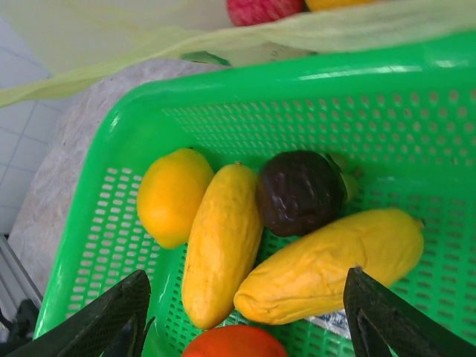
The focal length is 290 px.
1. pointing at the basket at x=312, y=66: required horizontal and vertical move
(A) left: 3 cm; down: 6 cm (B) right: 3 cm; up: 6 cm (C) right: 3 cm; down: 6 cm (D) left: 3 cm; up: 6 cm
B
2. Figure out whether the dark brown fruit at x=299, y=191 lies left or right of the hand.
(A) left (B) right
B
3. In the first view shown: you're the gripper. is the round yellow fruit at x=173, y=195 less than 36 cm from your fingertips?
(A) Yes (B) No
A
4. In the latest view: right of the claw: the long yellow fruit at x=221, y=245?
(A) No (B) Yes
A
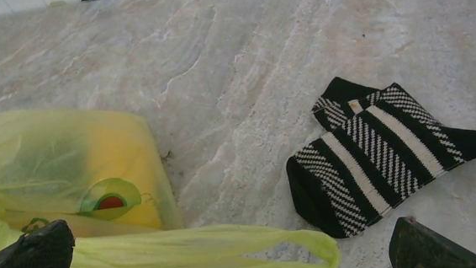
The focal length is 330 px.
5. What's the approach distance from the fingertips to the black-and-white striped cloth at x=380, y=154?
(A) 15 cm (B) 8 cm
A
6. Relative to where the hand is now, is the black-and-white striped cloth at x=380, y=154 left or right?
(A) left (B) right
B
